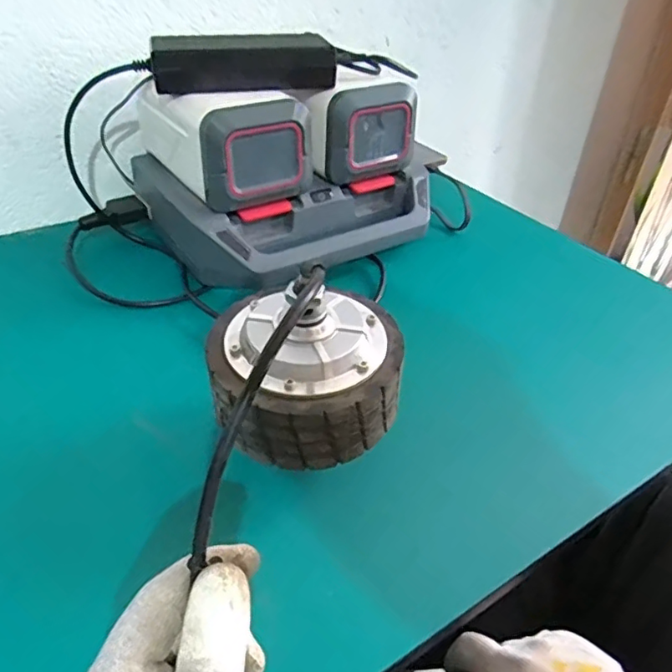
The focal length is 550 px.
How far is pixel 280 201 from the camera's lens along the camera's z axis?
1.828 feet

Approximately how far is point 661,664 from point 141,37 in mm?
782

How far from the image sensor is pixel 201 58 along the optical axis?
0.50 m

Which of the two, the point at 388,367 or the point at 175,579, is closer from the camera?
the point at 175,579

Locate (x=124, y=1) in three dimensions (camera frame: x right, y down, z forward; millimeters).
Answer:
(-224, -354, 587)

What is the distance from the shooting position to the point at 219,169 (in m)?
0.50

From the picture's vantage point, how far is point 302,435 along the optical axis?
323 millimetres

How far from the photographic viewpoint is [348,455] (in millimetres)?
342

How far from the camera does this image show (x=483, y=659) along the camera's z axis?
360 millimetres

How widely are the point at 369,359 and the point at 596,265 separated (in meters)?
0.41

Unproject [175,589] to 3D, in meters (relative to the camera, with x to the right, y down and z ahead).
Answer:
(-0.066, 0.104, 0.227)

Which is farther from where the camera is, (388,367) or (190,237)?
(190,237)

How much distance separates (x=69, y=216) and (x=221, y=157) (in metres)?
0.28

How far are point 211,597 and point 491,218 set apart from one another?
1.949 ft

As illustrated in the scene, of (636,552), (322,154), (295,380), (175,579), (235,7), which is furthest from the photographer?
(235,7)

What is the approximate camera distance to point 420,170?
640mm

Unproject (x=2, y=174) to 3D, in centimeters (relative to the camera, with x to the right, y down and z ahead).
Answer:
(-36.6, -17.7, 60.8)

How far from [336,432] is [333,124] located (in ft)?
1.16

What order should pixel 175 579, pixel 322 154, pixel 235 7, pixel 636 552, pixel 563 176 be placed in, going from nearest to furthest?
pixel 175 579 → pixel 636 552 → pixel 322 154 → pixel 235 7 → pixel 563 176

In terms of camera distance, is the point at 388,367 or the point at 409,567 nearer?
the point at 388,367

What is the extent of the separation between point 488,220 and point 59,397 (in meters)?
0.54

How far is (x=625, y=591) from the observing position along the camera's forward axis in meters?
0.48

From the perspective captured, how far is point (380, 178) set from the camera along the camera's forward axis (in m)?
0.62
